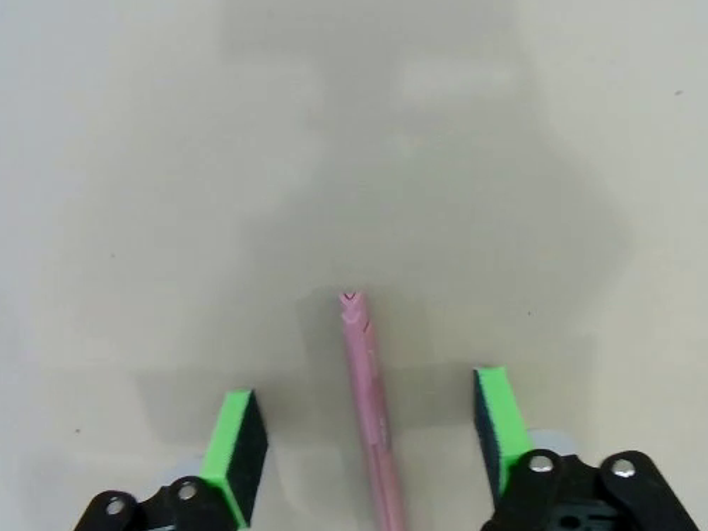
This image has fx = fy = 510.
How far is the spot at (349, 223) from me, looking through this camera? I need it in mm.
141 mm
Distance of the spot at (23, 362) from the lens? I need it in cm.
16.4 cm
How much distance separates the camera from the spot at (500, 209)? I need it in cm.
13.7 cm
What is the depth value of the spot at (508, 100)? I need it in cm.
12.8 cm
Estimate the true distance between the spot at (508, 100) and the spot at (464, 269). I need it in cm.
4.8 cm
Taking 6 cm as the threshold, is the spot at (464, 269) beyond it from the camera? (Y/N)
Y
